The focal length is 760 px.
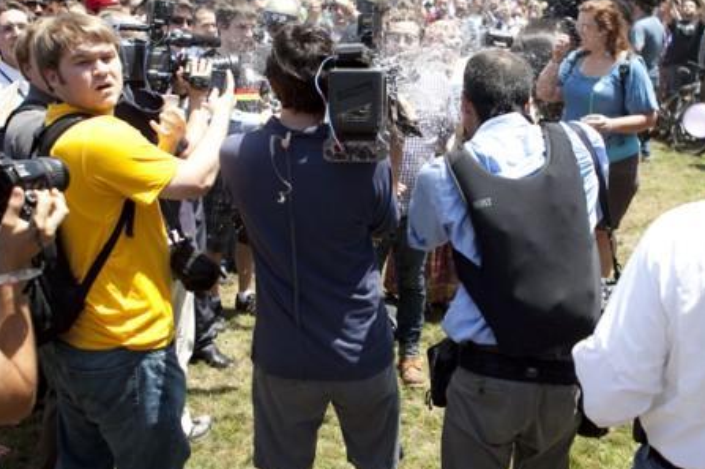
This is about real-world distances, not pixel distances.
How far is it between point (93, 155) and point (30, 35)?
25.6 inches

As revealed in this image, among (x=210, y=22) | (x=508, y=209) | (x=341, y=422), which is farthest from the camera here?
(x=210, y=22)

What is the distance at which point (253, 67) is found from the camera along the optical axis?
6.96 m

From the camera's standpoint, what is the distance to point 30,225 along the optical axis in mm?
1903

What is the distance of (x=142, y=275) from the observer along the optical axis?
107 inches

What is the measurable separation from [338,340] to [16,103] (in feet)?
9.10

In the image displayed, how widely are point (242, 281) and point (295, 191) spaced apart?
385 centimetres

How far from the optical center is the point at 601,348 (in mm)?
1858

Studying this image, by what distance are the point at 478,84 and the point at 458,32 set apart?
6274mm

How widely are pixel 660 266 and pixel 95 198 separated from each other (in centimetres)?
174

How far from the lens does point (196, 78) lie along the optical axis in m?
3.10

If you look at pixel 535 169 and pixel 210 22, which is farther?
pixel 210 22

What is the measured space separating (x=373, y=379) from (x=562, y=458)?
73 cm

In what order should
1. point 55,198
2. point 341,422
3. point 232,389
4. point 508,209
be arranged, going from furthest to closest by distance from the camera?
1. point 232,389
2. point 341,422
3. point 508,209
4. point 55,198

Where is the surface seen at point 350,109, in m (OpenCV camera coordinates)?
(0.00, -0.41, 2.47)

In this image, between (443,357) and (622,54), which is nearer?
(443,357)

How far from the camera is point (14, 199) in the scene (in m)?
1.90

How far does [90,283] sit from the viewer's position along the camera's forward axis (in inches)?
102

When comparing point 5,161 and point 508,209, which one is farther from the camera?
point 508,209

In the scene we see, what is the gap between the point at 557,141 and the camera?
260cm

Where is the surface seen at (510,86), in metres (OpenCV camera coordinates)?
(0.56, -0.53, 2.65)

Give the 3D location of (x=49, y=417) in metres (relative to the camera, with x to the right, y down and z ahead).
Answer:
(-1.44, 0.87, 3.79)

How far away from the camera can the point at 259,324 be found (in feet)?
9.62
